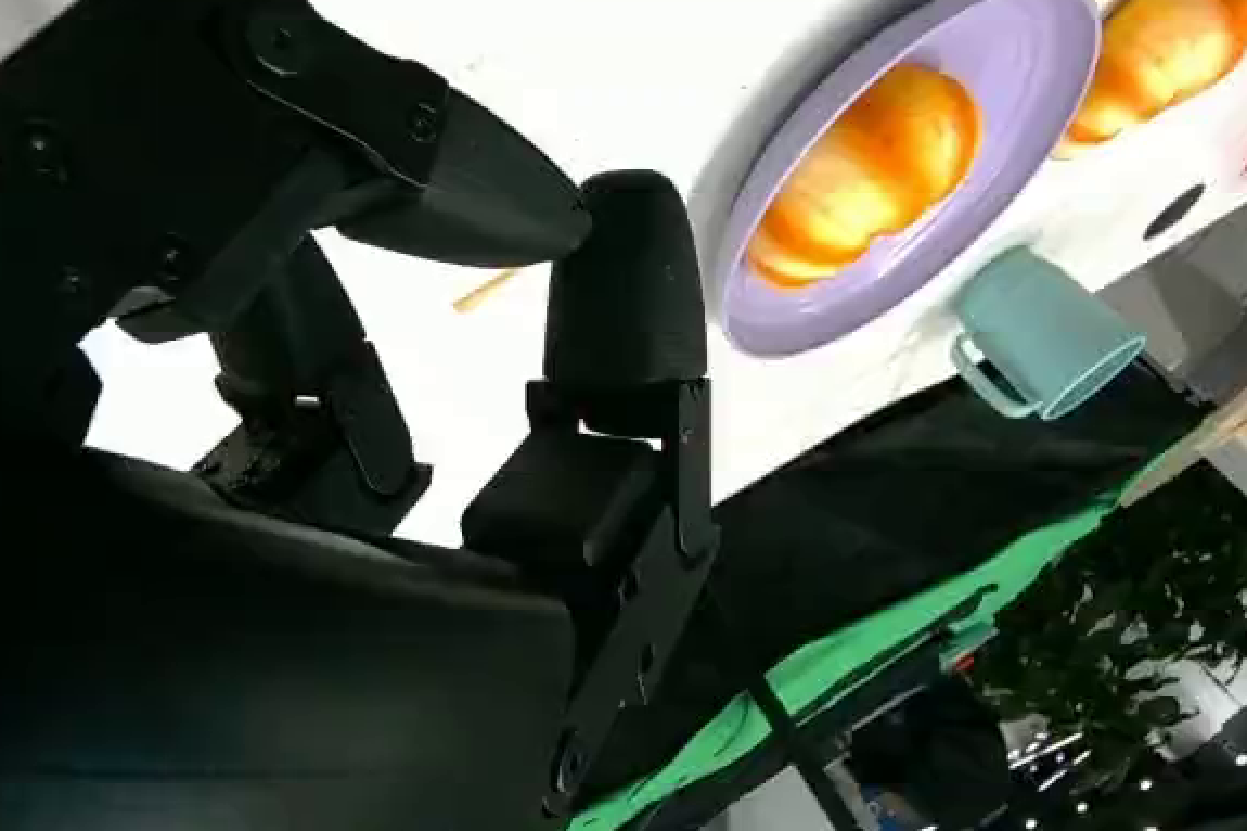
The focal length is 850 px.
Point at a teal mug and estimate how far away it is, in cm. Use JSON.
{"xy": [1052, 337], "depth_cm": 52.7}
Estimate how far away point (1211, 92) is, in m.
0.53
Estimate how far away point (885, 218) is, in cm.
33.4
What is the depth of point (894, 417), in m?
1.12
